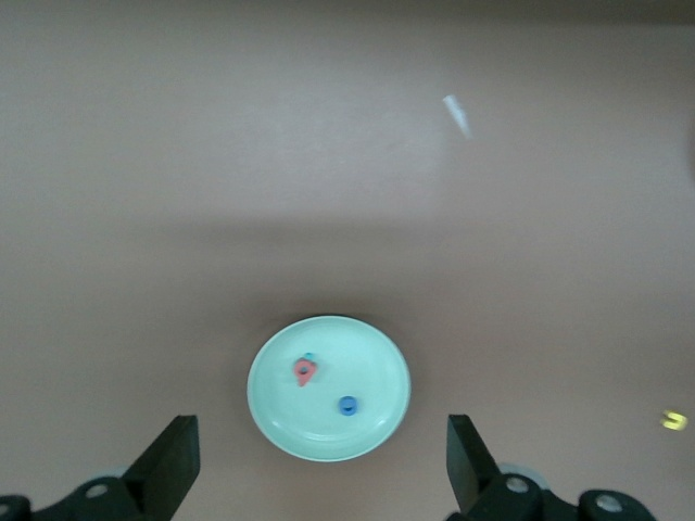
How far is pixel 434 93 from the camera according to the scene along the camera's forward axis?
479mm

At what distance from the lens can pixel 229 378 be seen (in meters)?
0.54

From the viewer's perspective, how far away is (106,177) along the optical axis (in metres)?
0.48

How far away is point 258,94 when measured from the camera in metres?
0.47

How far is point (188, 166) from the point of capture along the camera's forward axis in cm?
48.1

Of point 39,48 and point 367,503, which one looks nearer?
point 39,48

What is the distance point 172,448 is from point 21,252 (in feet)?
1.63

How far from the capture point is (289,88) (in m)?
0.47

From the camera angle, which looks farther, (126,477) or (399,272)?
(399,272)

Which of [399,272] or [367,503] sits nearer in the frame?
[399,272]

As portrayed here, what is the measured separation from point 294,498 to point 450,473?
0.52 meters

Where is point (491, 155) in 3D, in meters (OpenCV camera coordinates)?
(0.167, -0.130, 0.497)

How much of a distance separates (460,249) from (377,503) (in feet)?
1.24

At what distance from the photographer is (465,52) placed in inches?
18.54

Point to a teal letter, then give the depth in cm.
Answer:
[308, 355], 53.1 cm

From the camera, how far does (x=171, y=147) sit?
475 millimetres

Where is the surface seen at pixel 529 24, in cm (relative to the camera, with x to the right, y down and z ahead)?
(20.0, -27.0, 46.8)

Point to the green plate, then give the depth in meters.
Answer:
(369, 364), 0.540 meters

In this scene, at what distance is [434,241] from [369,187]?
0.10 m
